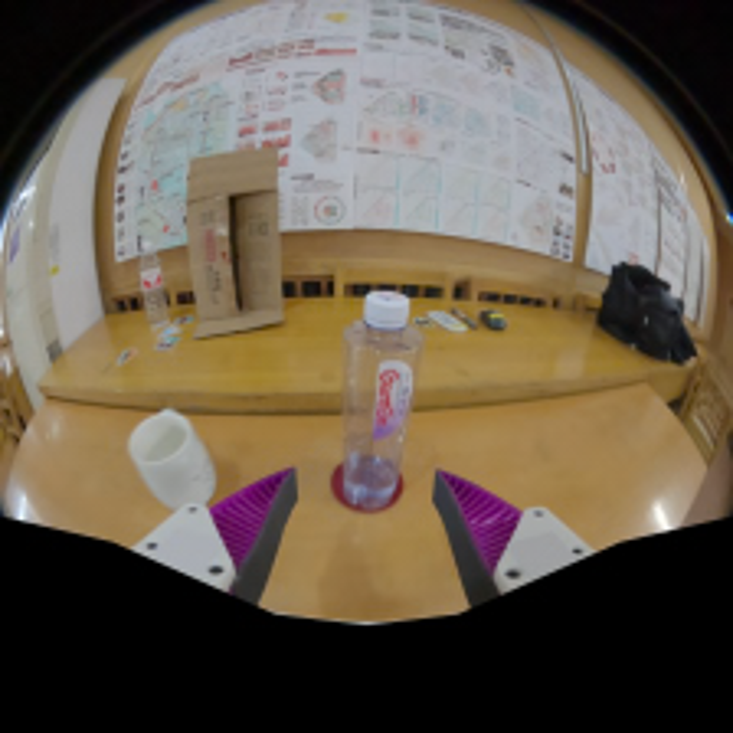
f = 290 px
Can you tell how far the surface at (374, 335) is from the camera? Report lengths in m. 0.193 m
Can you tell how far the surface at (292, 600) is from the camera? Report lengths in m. 0.195 m
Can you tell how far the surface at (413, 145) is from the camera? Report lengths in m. 0.617 m
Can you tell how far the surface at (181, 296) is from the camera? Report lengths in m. 0.757 m
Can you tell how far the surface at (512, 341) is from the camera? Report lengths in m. 0.602 m
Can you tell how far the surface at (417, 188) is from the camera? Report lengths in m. 0.687 m
